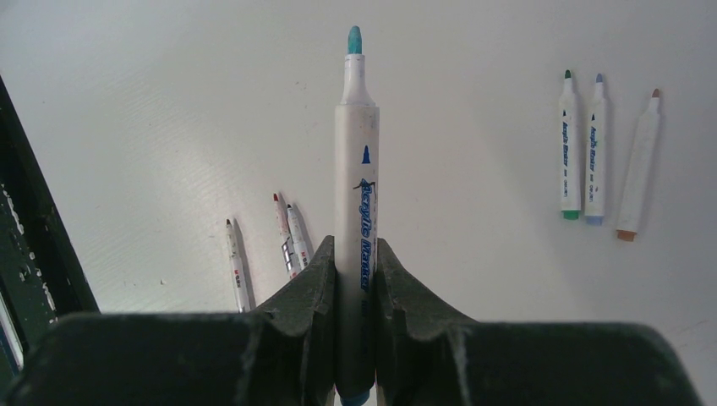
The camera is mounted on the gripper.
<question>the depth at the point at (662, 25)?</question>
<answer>10.5 inches</answer>
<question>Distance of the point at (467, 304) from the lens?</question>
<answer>11.1 inches</answer>
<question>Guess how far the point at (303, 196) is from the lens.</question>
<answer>12.0 inches</answer>
